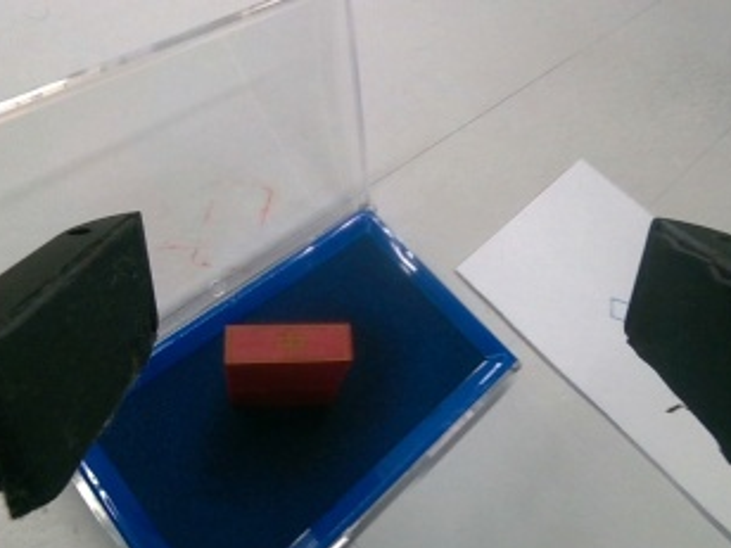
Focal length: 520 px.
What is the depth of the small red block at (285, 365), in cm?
13.2
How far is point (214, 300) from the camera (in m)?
0.194
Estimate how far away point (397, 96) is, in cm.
26.1
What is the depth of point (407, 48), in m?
0.279
